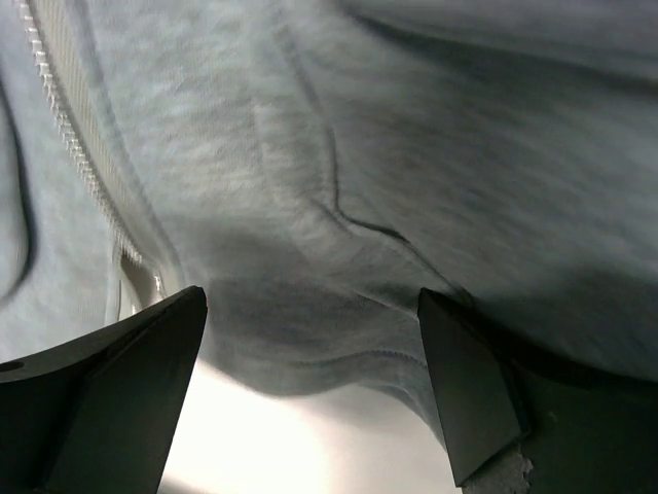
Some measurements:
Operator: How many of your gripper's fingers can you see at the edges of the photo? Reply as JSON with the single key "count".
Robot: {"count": 2}
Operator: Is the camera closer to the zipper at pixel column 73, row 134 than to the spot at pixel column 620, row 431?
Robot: no
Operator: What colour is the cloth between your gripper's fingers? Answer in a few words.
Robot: Bluish grey
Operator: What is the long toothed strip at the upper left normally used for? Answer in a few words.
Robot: Fastening a garment closed
